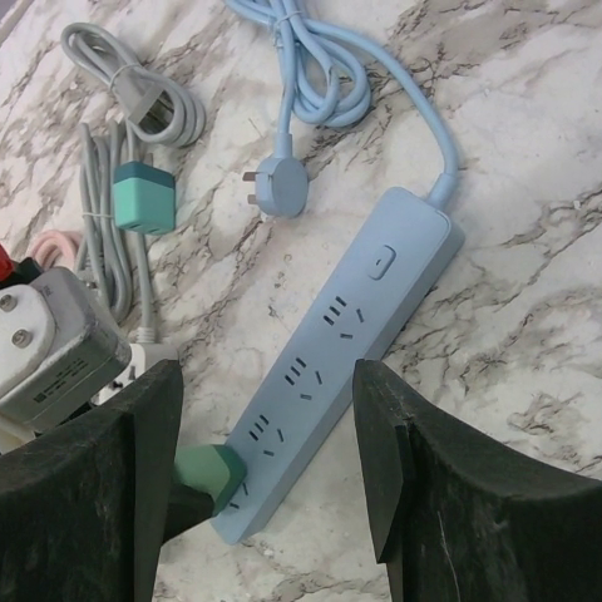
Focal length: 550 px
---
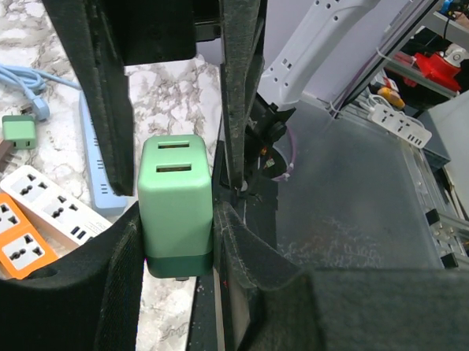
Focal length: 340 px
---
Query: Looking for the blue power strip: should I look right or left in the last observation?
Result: left
